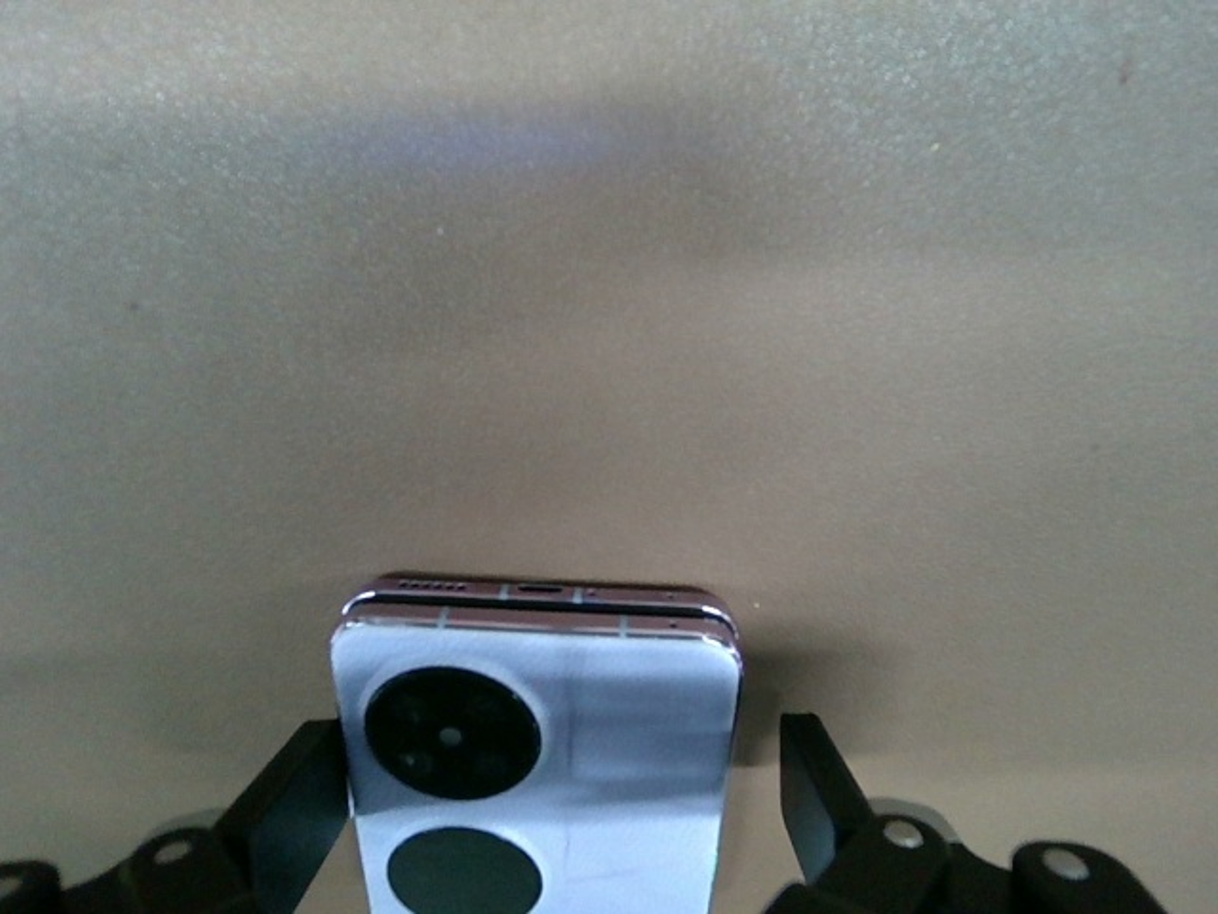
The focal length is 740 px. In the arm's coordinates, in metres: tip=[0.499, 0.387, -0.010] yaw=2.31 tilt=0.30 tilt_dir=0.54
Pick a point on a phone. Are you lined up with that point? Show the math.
Phone: at (539, 728)
Where the gripper would land: (565, 728)
Gap right in the image ≈ -0.001 m
Gap up in the image ≈ 0.025 m
Image right, in the arm's axes = (cos(yaw), sin(yaw)) = (cos(2.31), sin(2.31)) = (-0.674, 0.739)
Image up, in the arm's axes = (-sin(yaw), cos(yaw)) = (-0.739, -0.674)
Move = gap right · image right + gap up · image up = -0.001 · (-0.674, 0.739) + 0.025 · (-0.739, -0.674) = (-0.018, -0.018) m
Target = tip + move = (0.499, 0.387) + (-0.018, -0.018) = (0.481, 0.369) m
Length of the move = √((-0.018)² + (-0.018)²) = 0.025 m
Lined up (within 0.02 m)? 0.025 ≥ 0.02, so no
